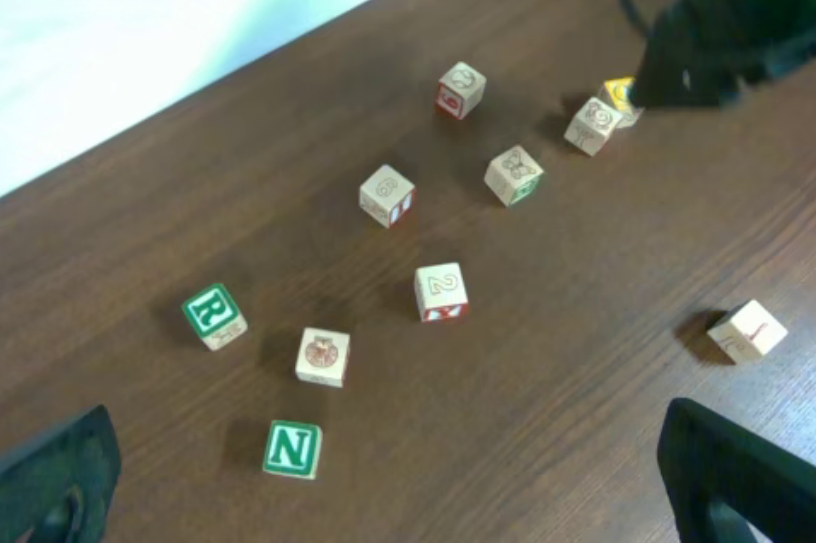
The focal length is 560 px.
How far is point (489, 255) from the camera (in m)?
0.43
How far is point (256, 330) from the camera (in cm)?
39.8
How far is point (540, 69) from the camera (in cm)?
52.2
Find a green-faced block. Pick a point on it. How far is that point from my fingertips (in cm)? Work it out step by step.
Where the fingertips would meet: at (387, 432), depth ~ 9.5 cm
Green-faced block: at (294, 443), depth ~ 33.7 cm
Forward = object depth - fingertip depth = 33.7 - 9.5 = 24.2 cm
Right of the fingertips ~ -5.9 cm
Down from the fingertips ~ 9.2 cm
Straight-line distance = sqrt(forward**2 + right**2 + down**2) = sqrt(24.2**2 + (-5.9)**2 + 9.2**2) = 26.6 cm
